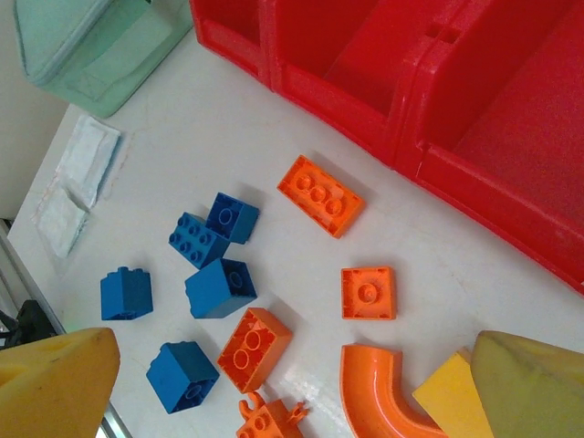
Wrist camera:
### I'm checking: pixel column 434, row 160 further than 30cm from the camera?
no

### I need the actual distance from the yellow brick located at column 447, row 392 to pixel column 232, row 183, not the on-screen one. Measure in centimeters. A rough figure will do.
about 23cm

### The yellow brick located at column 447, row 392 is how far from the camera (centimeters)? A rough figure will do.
about 17cm

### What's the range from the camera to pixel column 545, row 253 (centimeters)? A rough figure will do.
about 16cm

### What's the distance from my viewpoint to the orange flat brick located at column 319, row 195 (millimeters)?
about 260mm

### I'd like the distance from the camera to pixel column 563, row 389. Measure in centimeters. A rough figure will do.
about 6cm

